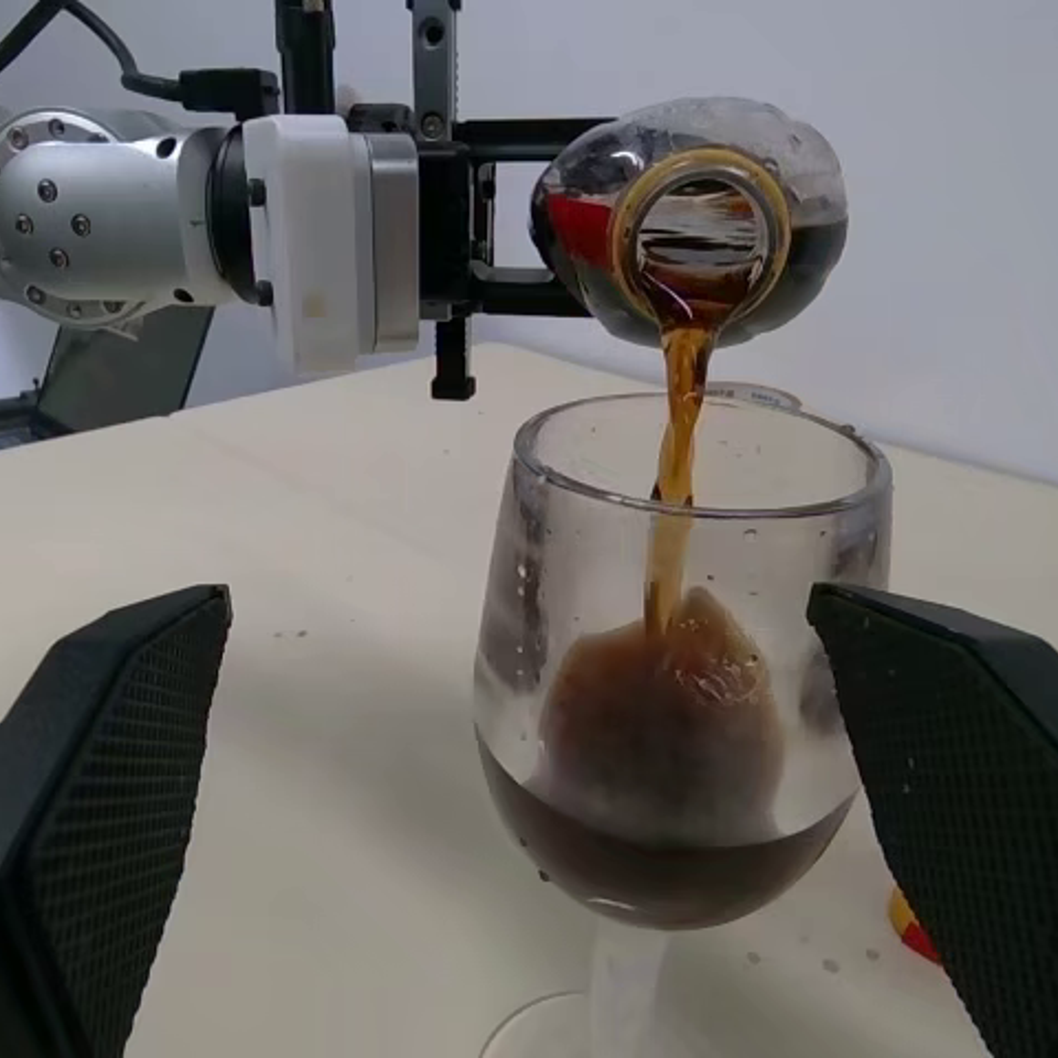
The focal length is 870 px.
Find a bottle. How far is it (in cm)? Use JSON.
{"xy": [691, 188], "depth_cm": 14.7}
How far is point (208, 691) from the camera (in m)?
0.093
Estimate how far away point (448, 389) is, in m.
0.248
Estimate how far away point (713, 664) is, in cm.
13.3
